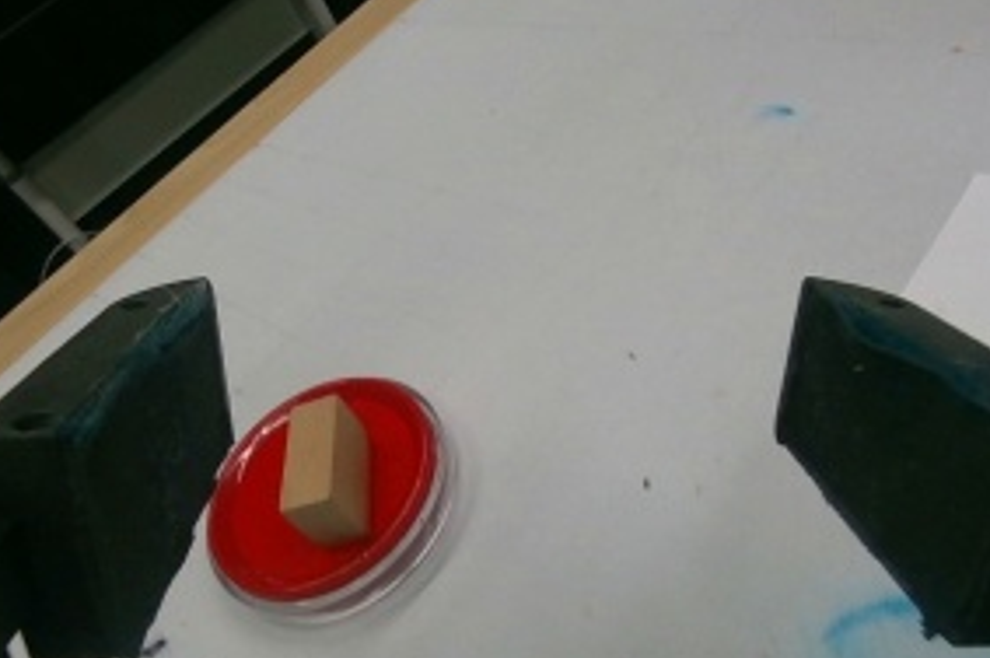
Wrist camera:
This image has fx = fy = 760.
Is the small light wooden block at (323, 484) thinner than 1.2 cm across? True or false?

false

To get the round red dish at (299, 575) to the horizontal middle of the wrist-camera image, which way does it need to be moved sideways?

right

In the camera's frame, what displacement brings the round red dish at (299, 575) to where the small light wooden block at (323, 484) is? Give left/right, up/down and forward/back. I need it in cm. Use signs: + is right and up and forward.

[+0.9, +2.7, -1.3]

